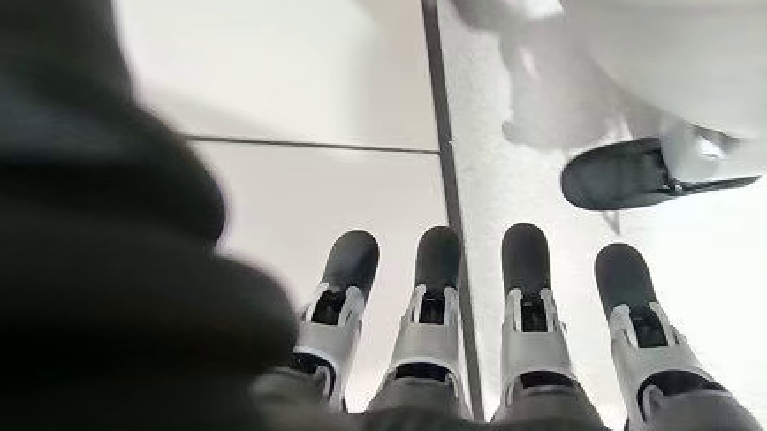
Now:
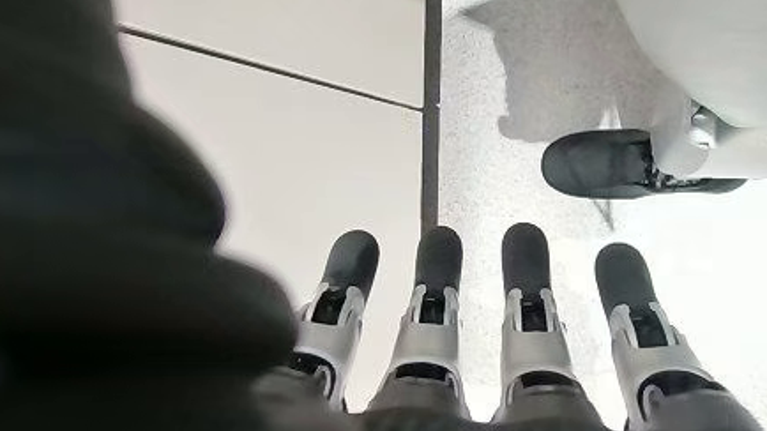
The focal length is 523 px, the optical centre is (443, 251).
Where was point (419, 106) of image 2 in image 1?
[435, 149]
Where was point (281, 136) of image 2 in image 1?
[313, 202]
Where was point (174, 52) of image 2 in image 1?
[213, 145]
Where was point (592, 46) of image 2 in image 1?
[591, 65]
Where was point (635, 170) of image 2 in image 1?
[651, 178]
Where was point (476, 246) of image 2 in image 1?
hidden
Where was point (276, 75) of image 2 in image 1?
[301, 148]
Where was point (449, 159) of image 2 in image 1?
[470, 192]
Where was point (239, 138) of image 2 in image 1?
[276, 211]
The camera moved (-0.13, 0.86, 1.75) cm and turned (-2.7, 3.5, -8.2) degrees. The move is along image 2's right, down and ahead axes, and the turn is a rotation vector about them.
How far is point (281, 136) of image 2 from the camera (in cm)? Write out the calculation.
In image 1: (313, 202)
Lens distortion: small
With the camera's turn undone = (313, 202) rotated by (2.7, -3.5, 8.2) degrees = (288, 155)
Disparity in y = 155 − 136 = 19 px
Pixels from centre = 155 − 251 = -96 px
Depth = (focal length × move down − pixels from centre × move ahead) ÷ disparity = (523 × 0.86 − (-96) × 1.75) ÷ 19 = (449.78 − (-168)) ÷ 19 = 617.78 ÷ 19 = 32.5 cm
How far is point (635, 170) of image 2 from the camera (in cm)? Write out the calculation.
In image 1: (651, 178)
Lens distortion: small
With the camera's turn undone = (651, 178) rotated by (2.7, -3.5, 8.2) degrees = (626, 182)
Disparity in y = 182 − 170 = 12 px
Pixels from centre = 182 − 251 = -69 px
Depth = (focal length × move down − pixels from centre × move ahead) ÷ disparity = (523 × 0.86 − (-69) × 1.75) ÷ 12 = (449.78 − (-120.75)) ÷ 12 = 570.53 ÷ 12 = 47.5 cm
